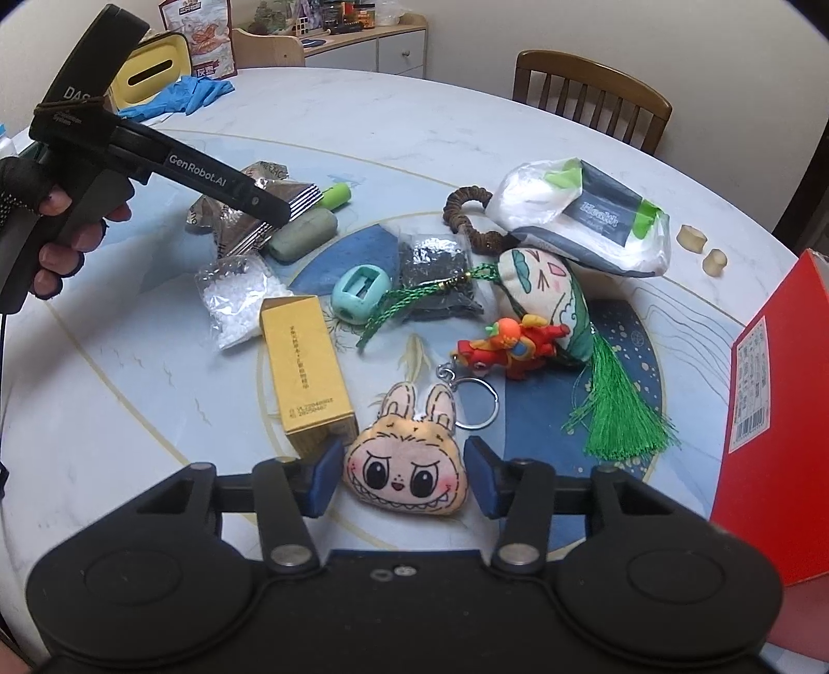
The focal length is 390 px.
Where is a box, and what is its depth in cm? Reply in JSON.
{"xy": [315, 406], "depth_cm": 15.9}
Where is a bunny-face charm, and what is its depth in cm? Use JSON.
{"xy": [404, 464], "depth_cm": 13.6}
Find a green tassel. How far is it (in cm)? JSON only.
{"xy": [626, 429], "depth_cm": 18.7}
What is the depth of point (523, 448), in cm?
18.5
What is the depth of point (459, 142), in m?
0.376
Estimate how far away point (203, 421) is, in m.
0.185
